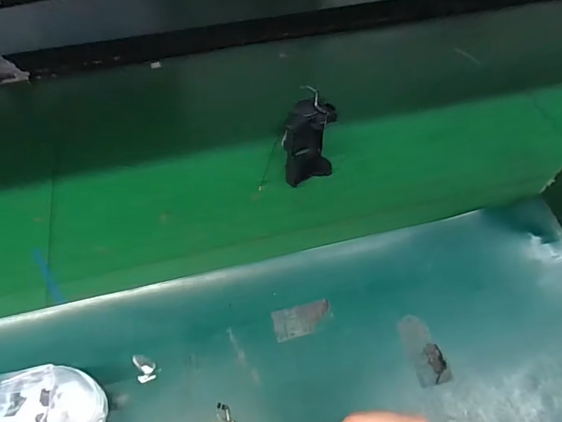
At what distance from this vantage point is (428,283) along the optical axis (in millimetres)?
305

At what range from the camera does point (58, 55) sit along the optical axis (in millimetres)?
462

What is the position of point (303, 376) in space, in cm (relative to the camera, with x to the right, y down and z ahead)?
(1.5, 11.3, 27.2)

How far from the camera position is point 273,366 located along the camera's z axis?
0.275 meters

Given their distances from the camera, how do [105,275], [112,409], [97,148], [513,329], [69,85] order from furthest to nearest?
1. [97,148]
2. [69,85]
3. [105,275]
4. [513,329]
5. [112,409]

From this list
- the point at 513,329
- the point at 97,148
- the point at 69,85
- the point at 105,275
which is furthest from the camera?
the point at 97,148

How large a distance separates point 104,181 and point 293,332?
0.232 meters

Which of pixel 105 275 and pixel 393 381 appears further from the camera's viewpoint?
pixel 105 275

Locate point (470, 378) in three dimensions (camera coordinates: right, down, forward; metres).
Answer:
(0.128, 0.114, 0.270)

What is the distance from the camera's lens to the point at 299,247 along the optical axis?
33.0cm

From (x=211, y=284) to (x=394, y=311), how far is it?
0.455 ft

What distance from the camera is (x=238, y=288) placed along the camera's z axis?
303 mm

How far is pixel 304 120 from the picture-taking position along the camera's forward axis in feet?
1.066

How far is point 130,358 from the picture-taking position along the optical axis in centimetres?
27.8

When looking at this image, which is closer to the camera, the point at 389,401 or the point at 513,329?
the point at 389,401

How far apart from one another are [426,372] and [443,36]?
0.472 metres

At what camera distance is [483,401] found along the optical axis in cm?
26.3

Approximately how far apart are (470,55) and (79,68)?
50.1 cm

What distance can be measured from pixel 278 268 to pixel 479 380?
15.9 centimetres

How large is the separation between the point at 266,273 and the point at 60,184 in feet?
0.734

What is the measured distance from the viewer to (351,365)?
27.6 centimetres

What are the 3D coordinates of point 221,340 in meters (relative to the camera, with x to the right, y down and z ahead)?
(-0.042, 0.092, 0.284)

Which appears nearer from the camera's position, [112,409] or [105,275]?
[112,409]
